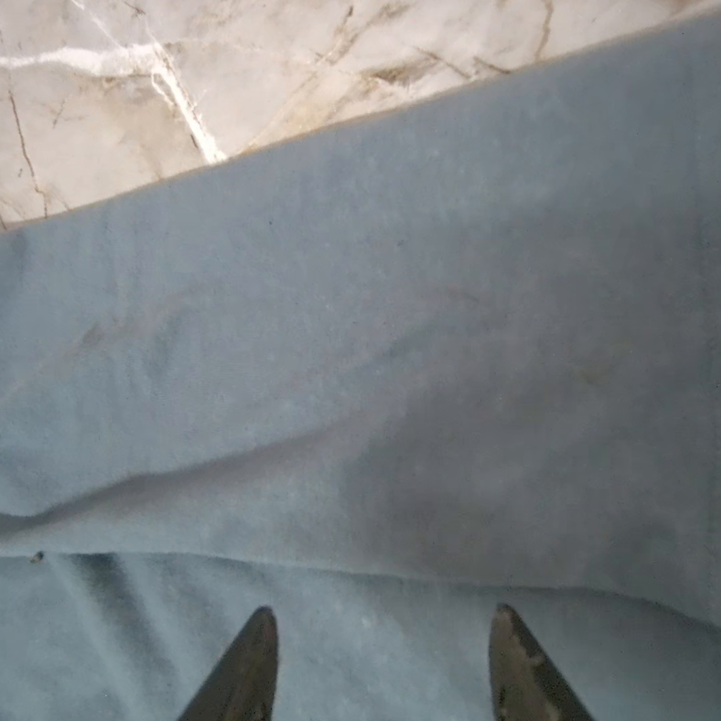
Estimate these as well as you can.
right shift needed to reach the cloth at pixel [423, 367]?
yes
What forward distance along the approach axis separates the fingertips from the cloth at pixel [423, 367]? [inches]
About 2.2 inches.
